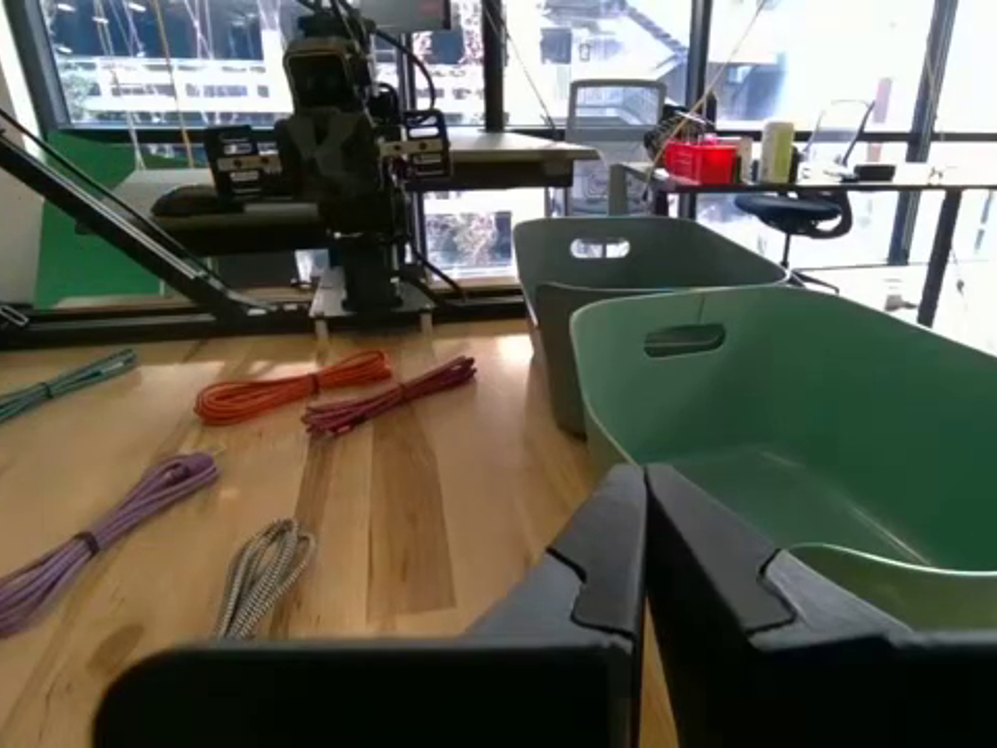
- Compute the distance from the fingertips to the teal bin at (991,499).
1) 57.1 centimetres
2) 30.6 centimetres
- 2) 30.6 centimetres
